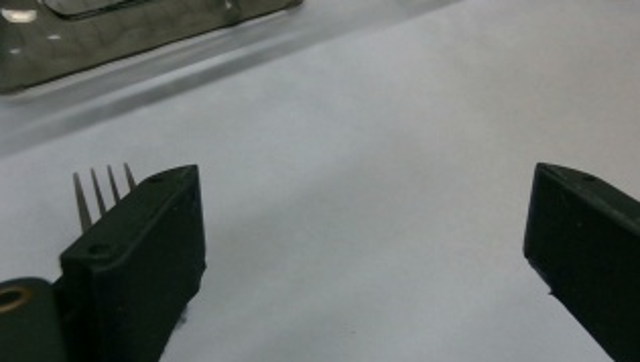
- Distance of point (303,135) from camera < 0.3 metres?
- Yep
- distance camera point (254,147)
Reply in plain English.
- The distance from the camera to point (254,147) is 0.189 metres.
